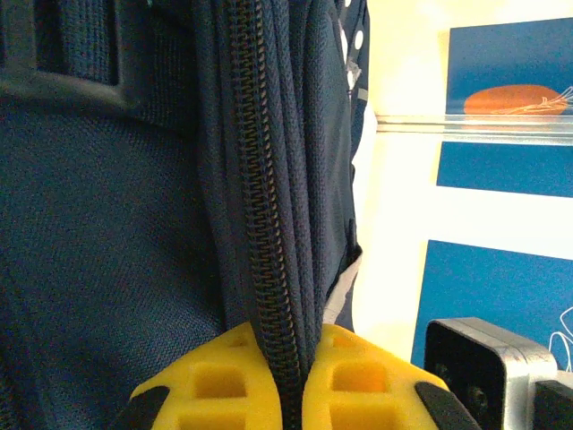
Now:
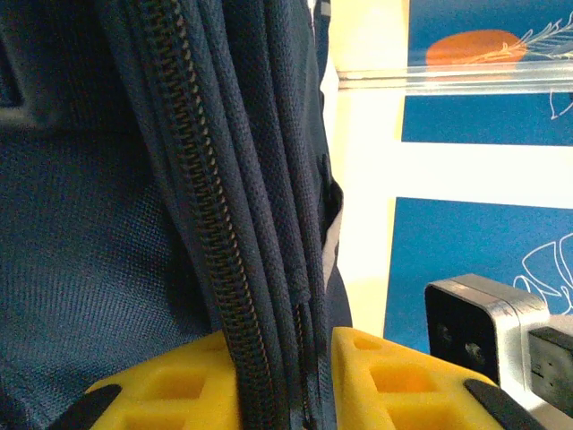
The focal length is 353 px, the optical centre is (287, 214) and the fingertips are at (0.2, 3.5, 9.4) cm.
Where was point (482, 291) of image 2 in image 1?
[490, 335]
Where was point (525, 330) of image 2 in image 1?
[533, 380]
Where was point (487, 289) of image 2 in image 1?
[496, 334]
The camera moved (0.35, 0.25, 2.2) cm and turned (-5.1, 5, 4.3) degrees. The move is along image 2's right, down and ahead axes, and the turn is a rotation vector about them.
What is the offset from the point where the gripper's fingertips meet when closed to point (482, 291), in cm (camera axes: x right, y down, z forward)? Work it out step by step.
Same point in image 1: (490, 335)
Lens distortion: too large to triangulate
Depth: about 13.6 cm
Right of the camera = (x - centre x) * depth / focal length = (482 - 287) * 13.6 / 353 = 7.5 cm
Down from the camera = (y - centre y) * depth / focal length = (291 - 214) * 13.6 / 353 = 3.0 cm
Offset = (right, down, depth) - fingertips = (7.5, 3.0, 13.6) - (0.2, 3.5, 9.4) = (7.3, -0.5, 4.2) cm
Between the fingers? no
